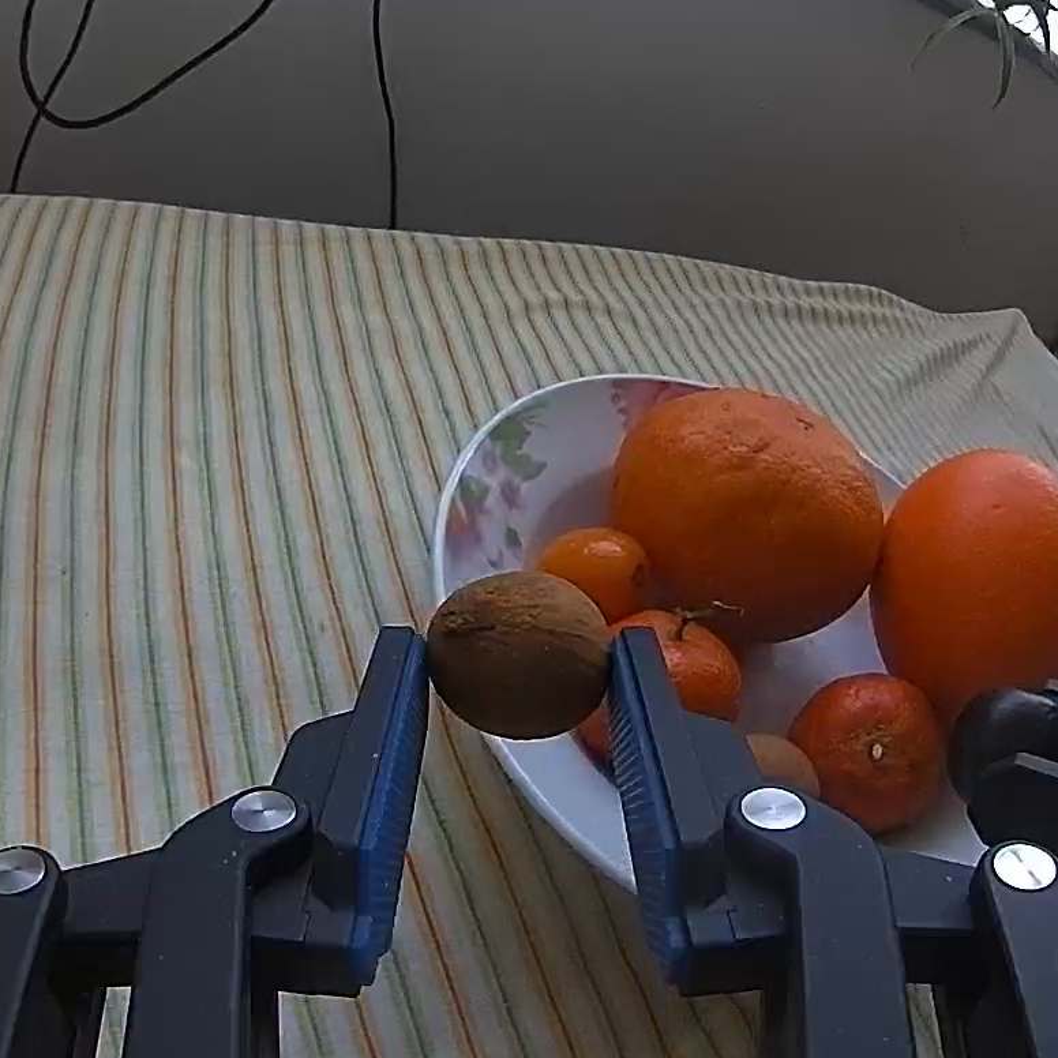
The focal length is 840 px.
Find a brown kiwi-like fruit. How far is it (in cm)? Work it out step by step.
Pixel: (516, 641)
Edges: (427, 655), (608, 655)
Apparent size = 608 − 427 = 181 px
Physical size ≈ 2.5 cm
Depth = focal length × physical size / apparent size = 840 × 2.5 / 181 = 11.6 cm
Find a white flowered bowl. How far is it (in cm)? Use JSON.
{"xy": [531, 475], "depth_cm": 21.9}
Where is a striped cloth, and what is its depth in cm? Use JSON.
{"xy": [38, 499], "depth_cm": 19.0}
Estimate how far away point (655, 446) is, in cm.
20.0
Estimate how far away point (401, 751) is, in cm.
9.3
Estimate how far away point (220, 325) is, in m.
0.260
